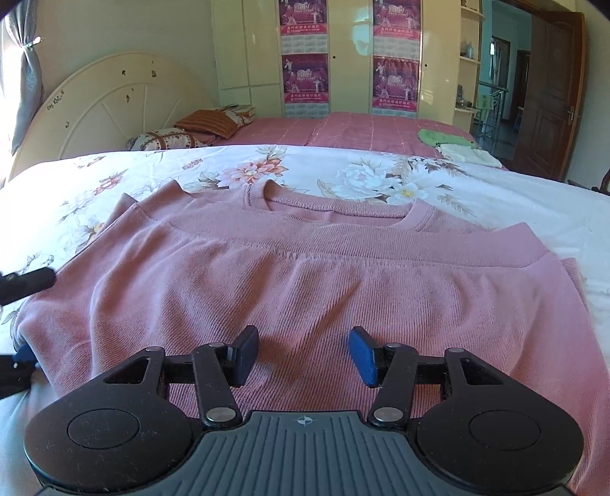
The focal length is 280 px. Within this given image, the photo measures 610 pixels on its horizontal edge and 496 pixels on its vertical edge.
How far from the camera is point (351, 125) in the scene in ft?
4.714

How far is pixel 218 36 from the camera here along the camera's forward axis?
5.819 feet

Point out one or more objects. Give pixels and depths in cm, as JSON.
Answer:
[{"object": "sweater", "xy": [305, 274], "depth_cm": 20.4}, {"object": "bedspread", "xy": [514, 198], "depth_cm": 29.7}]

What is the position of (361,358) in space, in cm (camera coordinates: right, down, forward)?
(2.3, 3.9, 10.9)

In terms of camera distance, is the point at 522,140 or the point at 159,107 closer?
the point at 159,107

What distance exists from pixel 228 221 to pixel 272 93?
2329 millimetres

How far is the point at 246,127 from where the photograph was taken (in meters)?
1.699

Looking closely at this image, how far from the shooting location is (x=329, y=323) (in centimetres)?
17.0

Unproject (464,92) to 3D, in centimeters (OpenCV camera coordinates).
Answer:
(150.1, -160.8, 201.9)

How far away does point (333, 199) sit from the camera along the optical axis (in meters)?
0.298

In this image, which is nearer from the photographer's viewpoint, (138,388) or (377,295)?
(138,388)

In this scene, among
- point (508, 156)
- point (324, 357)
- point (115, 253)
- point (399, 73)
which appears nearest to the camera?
point (324, 357)

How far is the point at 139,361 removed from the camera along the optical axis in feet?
0.253

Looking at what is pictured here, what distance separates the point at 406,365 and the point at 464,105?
113.20 inches

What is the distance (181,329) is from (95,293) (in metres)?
0.109

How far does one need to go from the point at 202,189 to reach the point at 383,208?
0.225m

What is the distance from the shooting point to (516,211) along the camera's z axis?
27.5 cm

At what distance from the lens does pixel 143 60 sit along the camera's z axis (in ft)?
3.723
